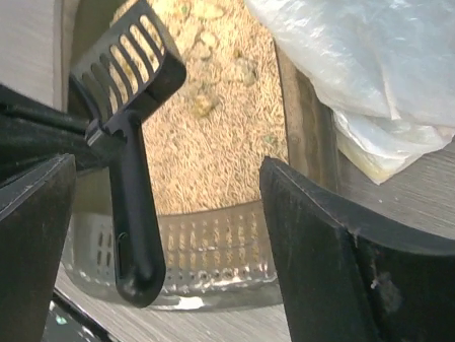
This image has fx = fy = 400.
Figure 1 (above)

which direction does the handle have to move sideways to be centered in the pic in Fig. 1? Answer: right
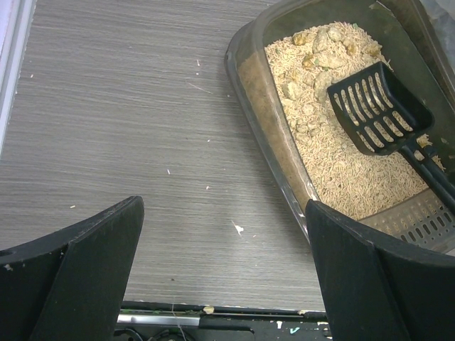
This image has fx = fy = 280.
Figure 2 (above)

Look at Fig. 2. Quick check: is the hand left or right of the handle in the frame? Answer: left
